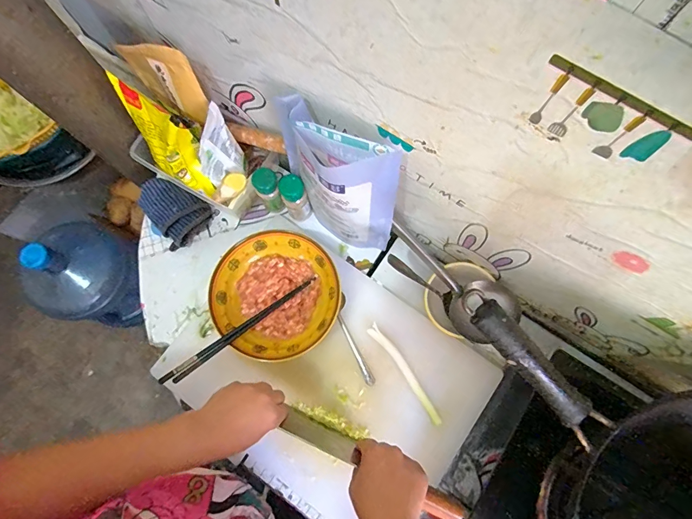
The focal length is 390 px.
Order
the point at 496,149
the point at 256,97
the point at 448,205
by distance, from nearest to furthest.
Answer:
the point at 496,149 → the point at 448,205 → the point at 256,97

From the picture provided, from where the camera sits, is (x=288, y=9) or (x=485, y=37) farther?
(x=288, y=9)

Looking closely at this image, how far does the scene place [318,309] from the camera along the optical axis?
1.901 ft

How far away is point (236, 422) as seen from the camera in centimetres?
41.4

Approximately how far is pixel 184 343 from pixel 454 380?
422 millimetres

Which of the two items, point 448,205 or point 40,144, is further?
point 40,144

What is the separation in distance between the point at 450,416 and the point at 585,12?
20.21 inches

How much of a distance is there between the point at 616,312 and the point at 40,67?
2.496 feet

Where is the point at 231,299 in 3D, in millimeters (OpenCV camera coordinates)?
(-169, 59, 573)

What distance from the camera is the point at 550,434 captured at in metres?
0.510

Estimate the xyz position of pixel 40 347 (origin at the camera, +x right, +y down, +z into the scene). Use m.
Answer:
(-0.969, 0.279, 1.230)

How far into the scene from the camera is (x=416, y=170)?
45.0 cm

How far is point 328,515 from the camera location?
553 mm

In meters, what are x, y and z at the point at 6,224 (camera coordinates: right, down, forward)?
(-0.838, -0.086, 0.957)

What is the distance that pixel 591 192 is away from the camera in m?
0.315

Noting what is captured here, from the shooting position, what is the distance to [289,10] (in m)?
0.345

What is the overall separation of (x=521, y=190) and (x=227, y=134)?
0.422m

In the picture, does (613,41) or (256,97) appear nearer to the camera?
(613,41)

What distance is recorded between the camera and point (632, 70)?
0.709 feet

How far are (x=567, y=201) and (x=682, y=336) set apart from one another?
0.734ft

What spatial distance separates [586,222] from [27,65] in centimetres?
64.7

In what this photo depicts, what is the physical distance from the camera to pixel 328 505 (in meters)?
0.555

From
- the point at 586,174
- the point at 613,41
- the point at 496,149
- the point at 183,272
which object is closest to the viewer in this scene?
the point at 613,41
